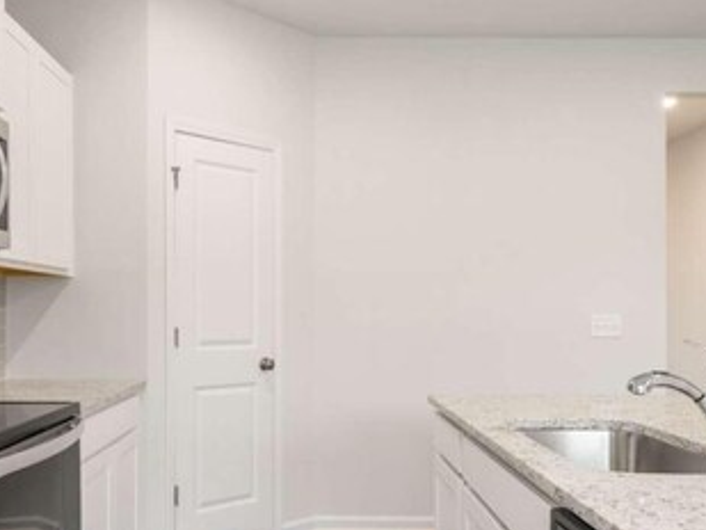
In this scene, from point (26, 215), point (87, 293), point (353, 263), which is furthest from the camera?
point (353, 263)

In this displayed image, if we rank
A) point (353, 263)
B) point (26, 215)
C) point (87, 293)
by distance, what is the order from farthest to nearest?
point (353, 263), point (87, 293), point (26, 215)

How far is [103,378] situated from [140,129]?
1122 millimetres

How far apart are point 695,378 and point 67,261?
4895 millimetres

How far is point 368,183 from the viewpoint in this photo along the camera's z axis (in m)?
4.11

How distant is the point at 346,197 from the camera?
409 centimetres

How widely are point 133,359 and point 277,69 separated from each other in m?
1.68

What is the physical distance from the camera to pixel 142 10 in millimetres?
3394

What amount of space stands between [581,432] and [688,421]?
287mm

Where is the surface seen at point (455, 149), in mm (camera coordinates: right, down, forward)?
(552, -618, 4161)

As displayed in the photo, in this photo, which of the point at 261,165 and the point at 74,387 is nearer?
the point at 74,387

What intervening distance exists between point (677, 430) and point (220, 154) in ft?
8.01

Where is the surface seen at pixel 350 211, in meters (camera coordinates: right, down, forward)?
(-0.02, -0.28, 4.09)

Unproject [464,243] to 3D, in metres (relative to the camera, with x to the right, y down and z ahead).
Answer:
(0.60, -0.11, 4.13)

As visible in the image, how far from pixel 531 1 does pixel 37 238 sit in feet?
8.37

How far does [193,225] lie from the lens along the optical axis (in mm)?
3494

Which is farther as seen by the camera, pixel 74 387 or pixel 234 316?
pixel 234 316

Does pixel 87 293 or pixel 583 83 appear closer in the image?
pixel 87 293

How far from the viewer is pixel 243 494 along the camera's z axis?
142 inches

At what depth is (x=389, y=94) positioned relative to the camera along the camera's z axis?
4.15 metres

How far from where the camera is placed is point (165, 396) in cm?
330

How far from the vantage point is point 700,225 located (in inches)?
247

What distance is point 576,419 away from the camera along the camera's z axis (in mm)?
2180
